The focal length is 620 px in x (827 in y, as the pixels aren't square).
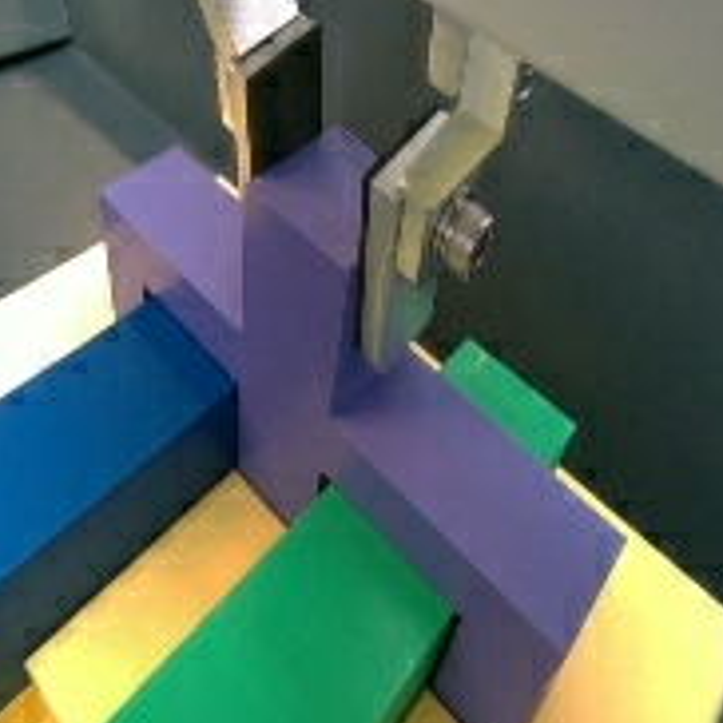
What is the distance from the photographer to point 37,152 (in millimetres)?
354

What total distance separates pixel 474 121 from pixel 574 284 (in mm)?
176

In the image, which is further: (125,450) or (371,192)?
(125,450)

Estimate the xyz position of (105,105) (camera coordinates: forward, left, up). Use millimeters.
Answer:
(396, 167, 126)

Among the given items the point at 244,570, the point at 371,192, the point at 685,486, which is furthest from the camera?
the point at 685,486

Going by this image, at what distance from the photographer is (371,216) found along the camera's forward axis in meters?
0.117

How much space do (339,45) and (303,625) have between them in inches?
9.42

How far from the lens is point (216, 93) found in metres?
0.359

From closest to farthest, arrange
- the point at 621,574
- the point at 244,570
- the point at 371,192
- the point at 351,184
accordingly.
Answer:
the point at 371,192 → the point at 351,184 → the point at 244,570 → the point at 621,574

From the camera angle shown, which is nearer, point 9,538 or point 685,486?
point 9,538

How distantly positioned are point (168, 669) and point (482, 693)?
0.072 metres

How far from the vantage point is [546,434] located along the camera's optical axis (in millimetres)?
178

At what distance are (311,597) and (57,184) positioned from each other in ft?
0.935

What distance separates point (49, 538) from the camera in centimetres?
13.3

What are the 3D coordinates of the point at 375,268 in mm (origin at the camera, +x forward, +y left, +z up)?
(122, -2, 13)

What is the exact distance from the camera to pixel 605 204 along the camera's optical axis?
0.843 feet

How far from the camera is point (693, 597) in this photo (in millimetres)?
189

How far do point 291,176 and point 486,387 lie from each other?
79 mm

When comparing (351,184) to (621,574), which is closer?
(351,184)

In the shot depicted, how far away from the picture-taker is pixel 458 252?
114 millimetres

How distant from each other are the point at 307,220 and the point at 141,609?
8.8 centimetres

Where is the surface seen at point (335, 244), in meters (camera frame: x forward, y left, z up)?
(0.126, 0.005, 0.018)

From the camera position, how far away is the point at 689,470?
0.837ft
